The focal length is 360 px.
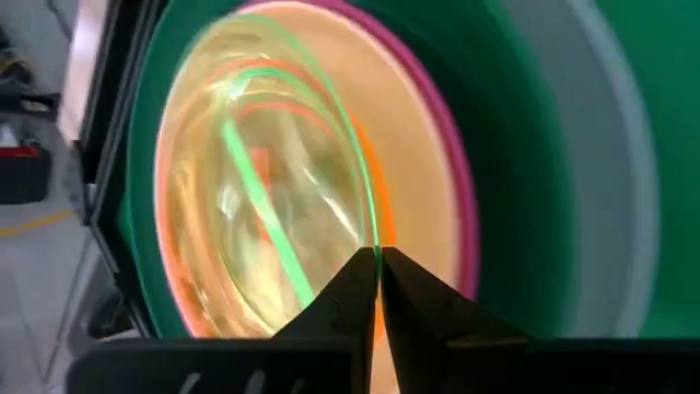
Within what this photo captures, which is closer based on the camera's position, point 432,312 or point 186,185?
point 432,312

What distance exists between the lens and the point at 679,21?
8.1 cm

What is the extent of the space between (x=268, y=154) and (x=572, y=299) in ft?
0.401

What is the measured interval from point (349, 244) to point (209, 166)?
0.083 m

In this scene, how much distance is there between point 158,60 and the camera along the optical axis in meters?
0.209

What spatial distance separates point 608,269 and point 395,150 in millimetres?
72

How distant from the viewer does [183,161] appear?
6.94 inches

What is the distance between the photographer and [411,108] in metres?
0.119

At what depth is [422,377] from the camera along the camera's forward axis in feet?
0.243

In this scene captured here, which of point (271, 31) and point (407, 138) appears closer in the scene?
point (407, 138)

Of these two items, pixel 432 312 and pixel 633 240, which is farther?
pixel 633 240

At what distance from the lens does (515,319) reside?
0.112 meters

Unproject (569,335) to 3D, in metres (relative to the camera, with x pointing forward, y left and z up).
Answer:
(0.103, -0.064, -0.040)

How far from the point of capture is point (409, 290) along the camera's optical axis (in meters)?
0.076

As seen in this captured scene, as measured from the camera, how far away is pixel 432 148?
0.383 feet

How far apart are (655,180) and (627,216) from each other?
1.1 centimetres

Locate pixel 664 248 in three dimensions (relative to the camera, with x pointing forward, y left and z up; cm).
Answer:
(8.9, -7.9, -1.2)
